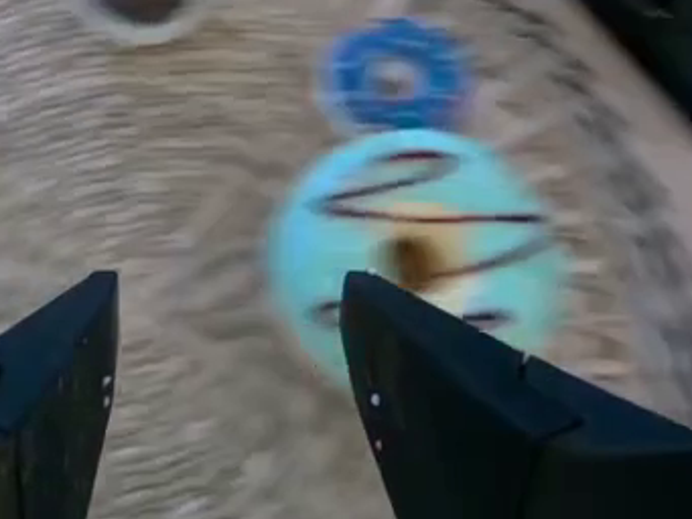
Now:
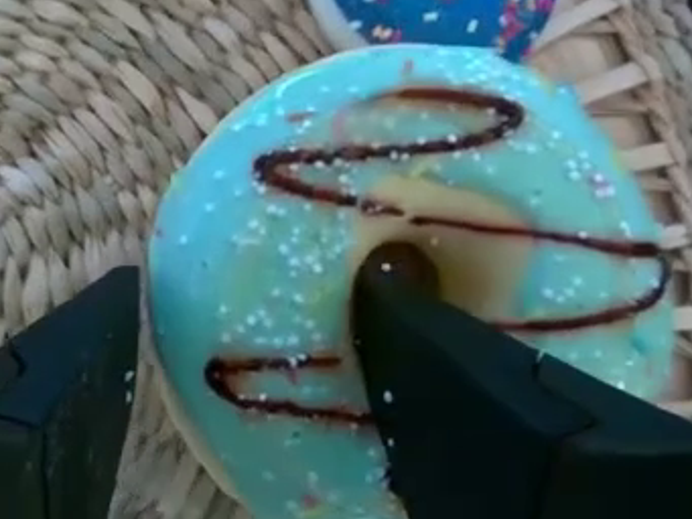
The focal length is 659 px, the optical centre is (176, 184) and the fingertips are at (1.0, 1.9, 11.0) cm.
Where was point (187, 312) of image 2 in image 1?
[292, 285]
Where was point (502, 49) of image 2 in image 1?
[443, 124]
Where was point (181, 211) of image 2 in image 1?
[282, 236]
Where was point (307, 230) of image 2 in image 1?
[350, 233]
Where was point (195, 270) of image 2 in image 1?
[295, 263]
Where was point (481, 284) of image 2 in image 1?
[446, 250]
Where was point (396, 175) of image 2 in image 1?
[393, 199]
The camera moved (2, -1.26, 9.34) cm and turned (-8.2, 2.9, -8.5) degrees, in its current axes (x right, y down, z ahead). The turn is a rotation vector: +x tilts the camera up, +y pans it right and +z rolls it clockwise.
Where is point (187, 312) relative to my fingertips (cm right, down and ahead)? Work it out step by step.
Same point in image 1: (292, 285)
Lens distortion: small
With the camera's turn undone = (292, 285) rotated by (8.2, -2.9, 8.5) degrees = (248, 203)
Parallax in y = 203 - 312 = -109 px
Pixels from centre = 203 - 184 = 19 px
Depth = (focal length · move down - pixels from centre · move ahead) / parallax = (659 · (-1.26) - 19 · 9.34) / (-109) = (-830.34 - 177.46) / (-109) = -1007.8 / (-109) = 9.2 cm
Right of the camera = (x - centre x) · depth / focal length = (187 - 176) · 9.2 / 659 = 0.2 cm
Down from the camera = (y - centre y) · depth / focal length = (312 - 184) · 9.2 / 659 = 1.8 cm
Offset = (right, down, depth) - fingertips = (0.2, 1.8, 9.2) - (1.0, 1.9, 11.0) = (-0.8, -0.1, -1.8) cm
If I closed now, would that point be between the fingertips? yes
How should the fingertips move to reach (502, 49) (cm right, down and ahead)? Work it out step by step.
Same point in image 1: (443, 124)
Lens distortion: small
With the camera's turn undone = (443, 124) rotated by (8.2, -2.9, 8.5) degrees = (423, 68)
Parallax in x = 423 - 502 = -79 px
Pixels from centre = 423 - 176 = 247 px
Depth = (focal length · move right - pixels from centre · move ahead) / parallax = (659 · 2 - 247 · 9.34) / (-79) = (1318 - 2306.98) / (-79) = -988.98 / (-79) = 12.5 cm
Right of the camera = (x - centre x) · depth / focal length = (502 - 176) · 12.5 / 659 = 6.2 cm
Down from the camera = (y - centre y) · depth / focal length = (49 - 184) · 12.5 / 659 = -2.6 cm
Offset = (right, down, depth) - fingertips = (6.2, -2.6, 12.5) - (1.0, 1.9, 11.0) = (5.2, -4.5, 1.5) cm
If I closed now, would that point be between the fingertips? no
